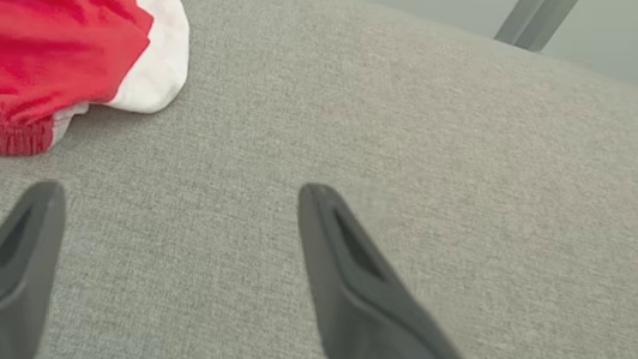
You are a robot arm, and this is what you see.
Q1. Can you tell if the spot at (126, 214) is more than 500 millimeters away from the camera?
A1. no

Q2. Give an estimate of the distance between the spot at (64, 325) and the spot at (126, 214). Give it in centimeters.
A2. The 3D distance between the spot at (64, 325) and the spot at (126, 214) comes to 5.5 centimeters.

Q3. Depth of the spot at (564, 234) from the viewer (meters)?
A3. Seen from the camera, the spot at (564, 234) lies at a depth of 0.324 meters.

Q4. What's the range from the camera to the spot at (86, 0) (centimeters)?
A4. The range from the camera to the spot at (86, 0) is 28.4 centimeters.

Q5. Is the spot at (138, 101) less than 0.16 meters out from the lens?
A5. no

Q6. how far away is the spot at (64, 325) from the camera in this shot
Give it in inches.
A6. The spot at (64, 325) appears at a camera distance of 7.5 inches.

